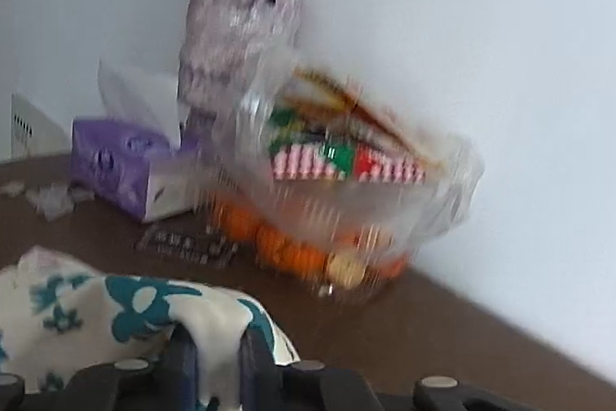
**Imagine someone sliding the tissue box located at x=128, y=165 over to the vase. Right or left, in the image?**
right

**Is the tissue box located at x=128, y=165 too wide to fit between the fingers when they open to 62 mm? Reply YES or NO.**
YES

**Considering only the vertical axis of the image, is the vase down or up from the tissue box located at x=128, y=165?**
up

